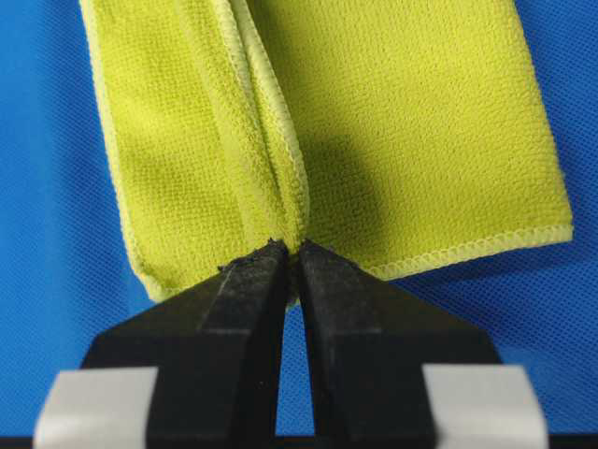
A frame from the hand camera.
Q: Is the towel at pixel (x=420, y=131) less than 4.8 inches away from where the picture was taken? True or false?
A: False
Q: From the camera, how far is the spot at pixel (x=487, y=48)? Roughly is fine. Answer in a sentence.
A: I'd estimate 7 inches.
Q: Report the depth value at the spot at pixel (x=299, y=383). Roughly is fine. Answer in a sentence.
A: I'd say 8 inches.
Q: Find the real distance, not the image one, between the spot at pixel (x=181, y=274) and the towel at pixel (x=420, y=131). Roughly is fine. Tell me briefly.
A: roughly 3 inches
